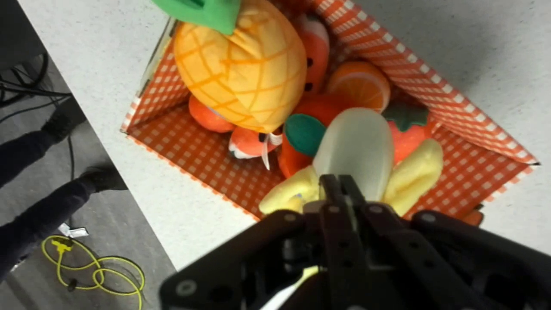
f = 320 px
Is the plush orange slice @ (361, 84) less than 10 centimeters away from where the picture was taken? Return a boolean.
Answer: false
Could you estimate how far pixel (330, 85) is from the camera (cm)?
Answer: 25.7 centimeters
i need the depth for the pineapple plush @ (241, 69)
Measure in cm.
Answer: 18.0 centimeters
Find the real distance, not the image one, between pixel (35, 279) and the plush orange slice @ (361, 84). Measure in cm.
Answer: 259.3 centimeters
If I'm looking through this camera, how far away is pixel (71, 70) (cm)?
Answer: 34.3 centimeters
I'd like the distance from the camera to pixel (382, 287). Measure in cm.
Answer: 8.8 centimeters
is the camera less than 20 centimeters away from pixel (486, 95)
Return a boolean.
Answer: false
